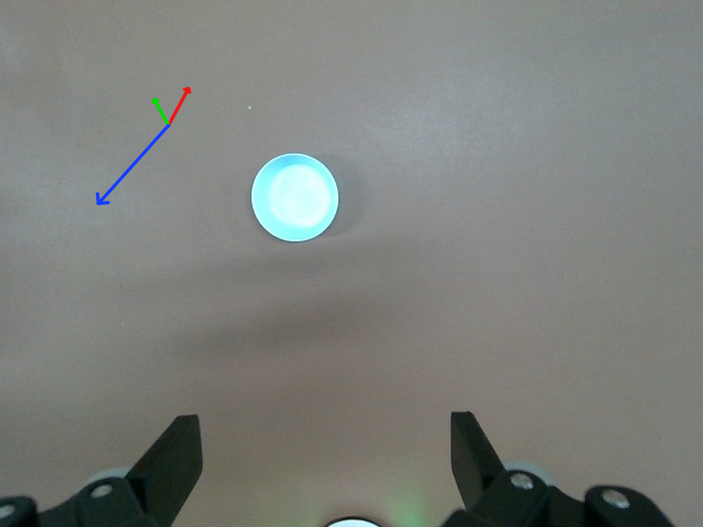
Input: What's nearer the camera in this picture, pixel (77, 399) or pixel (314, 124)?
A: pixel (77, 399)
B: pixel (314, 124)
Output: B: pixel (314, 124)
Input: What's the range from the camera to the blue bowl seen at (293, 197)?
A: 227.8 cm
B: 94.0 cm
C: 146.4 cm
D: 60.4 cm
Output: D: 60.4 cm
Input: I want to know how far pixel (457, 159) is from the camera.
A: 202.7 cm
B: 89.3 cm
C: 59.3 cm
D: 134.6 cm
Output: C: 59.3 cm
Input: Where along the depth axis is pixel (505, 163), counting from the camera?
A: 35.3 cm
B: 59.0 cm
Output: B: 59.0 cm
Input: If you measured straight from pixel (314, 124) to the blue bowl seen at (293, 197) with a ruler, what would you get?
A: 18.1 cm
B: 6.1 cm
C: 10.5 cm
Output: C: 10.5 cm
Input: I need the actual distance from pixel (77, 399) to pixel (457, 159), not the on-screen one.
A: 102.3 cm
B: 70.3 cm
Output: B: 70.3 cm
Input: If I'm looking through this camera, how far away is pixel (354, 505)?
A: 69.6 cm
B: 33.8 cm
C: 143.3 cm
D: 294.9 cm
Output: A: 69.6 cm
